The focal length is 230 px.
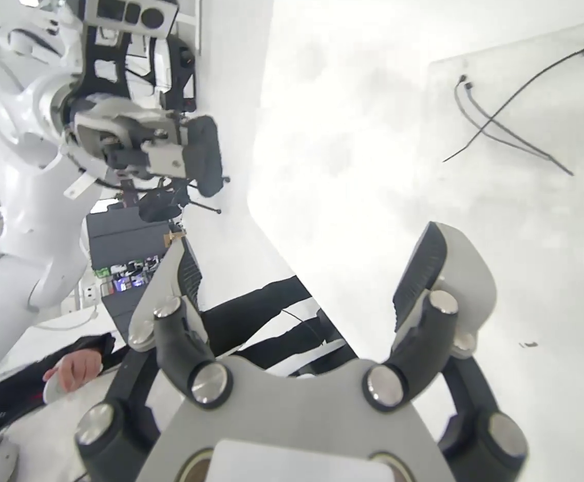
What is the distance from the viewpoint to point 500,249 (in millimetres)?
183

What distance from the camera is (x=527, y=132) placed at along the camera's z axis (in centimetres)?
15.1

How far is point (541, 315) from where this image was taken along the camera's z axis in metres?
0.174

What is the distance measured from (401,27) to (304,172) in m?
0.203

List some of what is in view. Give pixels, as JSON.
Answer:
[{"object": "clear sheet", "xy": [439, 122]}]

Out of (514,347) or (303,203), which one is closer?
(514,347)

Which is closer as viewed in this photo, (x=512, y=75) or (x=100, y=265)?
(x=512, y=75)

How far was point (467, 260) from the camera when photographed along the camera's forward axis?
0.076 m

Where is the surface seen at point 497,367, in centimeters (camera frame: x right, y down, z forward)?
(18.4, 11.2, 20.9)

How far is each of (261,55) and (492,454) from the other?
1.935 m

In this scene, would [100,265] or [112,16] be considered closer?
[112,16]

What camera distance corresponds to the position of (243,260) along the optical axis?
250.1cm

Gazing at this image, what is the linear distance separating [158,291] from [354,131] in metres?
0.263

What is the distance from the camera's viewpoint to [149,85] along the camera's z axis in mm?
2380

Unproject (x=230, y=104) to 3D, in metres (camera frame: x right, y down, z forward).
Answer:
(-0.540, -1.214, 1.930)

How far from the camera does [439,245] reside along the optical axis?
0.269ft

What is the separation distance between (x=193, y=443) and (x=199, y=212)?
3.593m

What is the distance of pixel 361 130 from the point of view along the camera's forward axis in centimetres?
25.6
